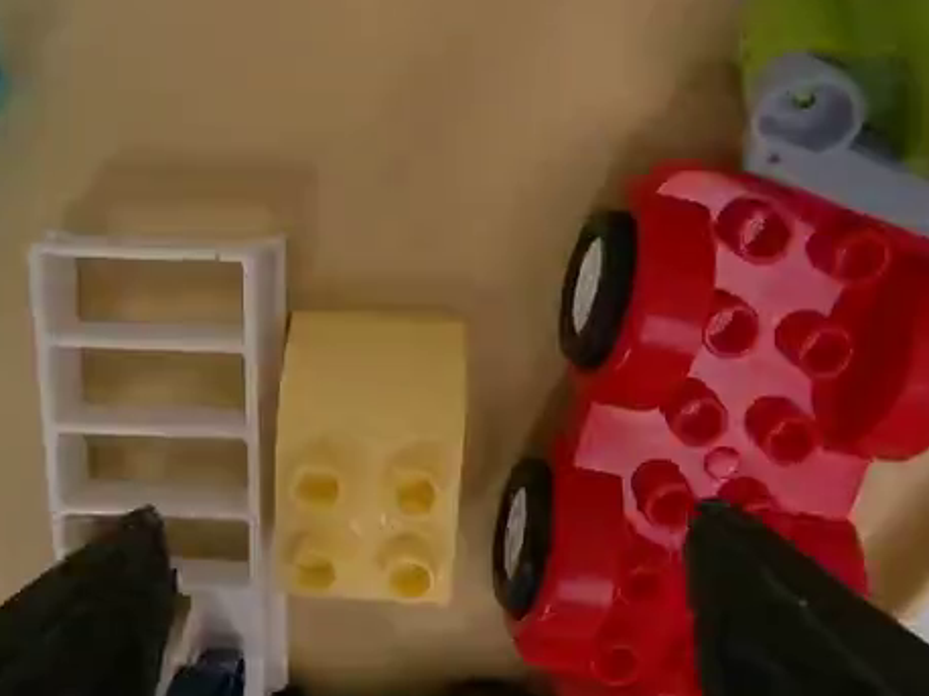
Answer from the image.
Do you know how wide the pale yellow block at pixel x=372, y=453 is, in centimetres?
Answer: 3.2 cm
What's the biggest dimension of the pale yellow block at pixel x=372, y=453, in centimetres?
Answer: 5.1 cm
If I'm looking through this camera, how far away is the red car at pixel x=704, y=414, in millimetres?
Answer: 133 mm
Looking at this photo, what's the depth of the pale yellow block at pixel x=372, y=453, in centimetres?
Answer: 13.5 cm
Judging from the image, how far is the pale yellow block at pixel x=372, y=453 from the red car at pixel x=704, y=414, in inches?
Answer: 2.2 in
